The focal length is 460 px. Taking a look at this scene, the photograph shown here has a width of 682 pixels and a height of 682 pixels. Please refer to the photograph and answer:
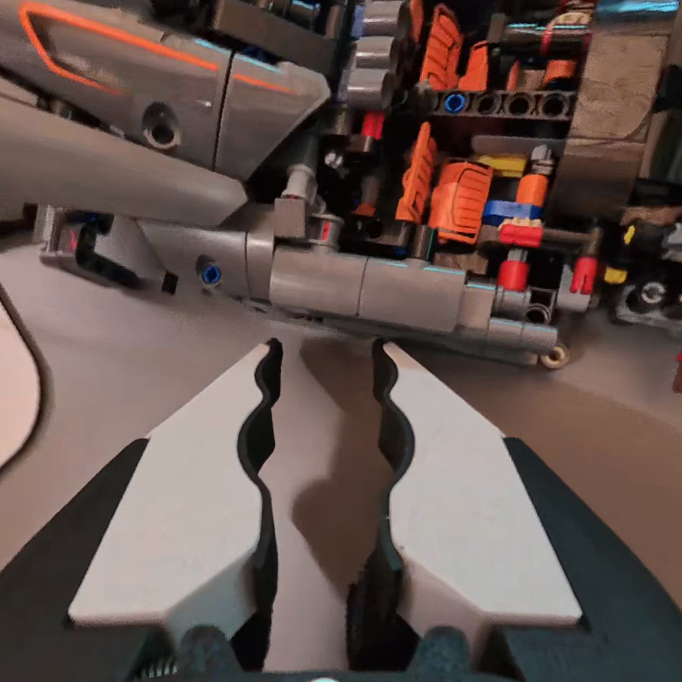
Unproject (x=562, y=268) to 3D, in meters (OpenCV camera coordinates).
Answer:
(0.058, -0.018, 0.125)

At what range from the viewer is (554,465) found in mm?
138

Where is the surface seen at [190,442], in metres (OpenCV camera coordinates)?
(-0.030, 0.021, 0.090)

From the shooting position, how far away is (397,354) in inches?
4.81

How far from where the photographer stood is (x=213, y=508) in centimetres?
7.4

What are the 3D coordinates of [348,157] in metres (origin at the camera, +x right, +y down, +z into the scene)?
(0.002, -0.045, 0.123)

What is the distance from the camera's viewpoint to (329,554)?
14.8cm

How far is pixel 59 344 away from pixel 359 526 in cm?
14.6

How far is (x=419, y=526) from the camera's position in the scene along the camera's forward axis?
7.2 centimetres

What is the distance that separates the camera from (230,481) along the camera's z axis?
0.263 ft

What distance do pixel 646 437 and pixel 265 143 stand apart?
0.429 feet

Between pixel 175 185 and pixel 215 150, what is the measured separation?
1.2cm

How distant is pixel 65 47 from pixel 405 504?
112 millimetres

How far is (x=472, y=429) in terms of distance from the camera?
9.5cm

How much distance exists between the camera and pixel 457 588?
6.2 centimetres

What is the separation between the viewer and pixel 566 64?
4.88 inches
